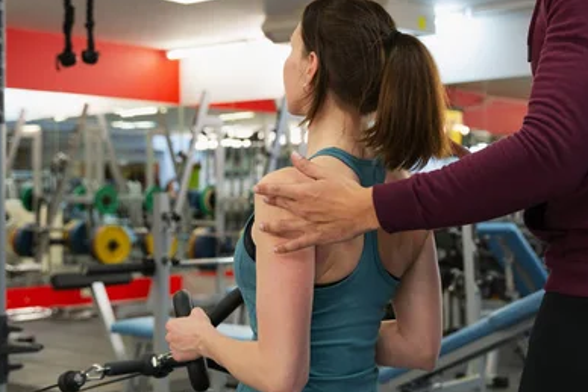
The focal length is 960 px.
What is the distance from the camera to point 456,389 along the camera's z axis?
4123mm

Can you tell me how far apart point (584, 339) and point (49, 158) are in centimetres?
904

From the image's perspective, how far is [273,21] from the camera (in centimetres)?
885

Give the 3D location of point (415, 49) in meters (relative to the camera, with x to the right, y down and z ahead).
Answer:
(0.17, -0.21, 1.38)

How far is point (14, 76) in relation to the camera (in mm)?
9466

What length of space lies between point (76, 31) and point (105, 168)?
178 centimetres

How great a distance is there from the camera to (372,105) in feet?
4.66

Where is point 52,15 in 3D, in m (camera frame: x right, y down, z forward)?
(-2.19, -1.63, 8.92)

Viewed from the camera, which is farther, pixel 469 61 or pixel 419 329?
pixel 469 61

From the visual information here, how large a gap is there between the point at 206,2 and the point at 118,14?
1023 millimetres

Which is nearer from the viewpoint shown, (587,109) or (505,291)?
(587,109)

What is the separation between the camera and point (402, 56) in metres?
1.37

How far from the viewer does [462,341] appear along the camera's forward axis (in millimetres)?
3266

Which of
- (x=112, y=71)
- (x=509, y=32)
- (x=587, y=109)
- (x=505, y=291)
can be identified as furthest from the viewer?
(x=112, y=71)

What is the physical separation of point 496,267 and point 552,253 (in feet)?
17.0

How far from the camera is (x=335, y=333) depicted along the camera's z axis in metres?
1.36

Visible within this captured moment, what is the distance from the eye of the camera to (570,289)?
3.64ft

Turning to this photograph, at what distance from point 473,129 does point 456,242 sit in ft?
12.6

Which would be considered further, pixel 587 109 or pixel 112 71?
pixel 112 71

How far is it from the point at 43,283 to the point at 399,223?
347 inches

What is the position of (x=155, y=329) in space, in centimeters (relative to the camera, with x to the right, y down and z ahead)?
(-57, 55, 397)

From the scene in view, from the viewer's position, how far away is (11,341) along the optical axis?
3.02 m

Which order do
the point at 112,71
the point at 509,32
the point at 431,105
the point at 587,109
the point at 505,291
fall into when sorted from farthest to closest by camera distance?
the point at 112,71 > the point at 509,32 > the point at 505,291 > the point at 431,105 > the point at 587,109
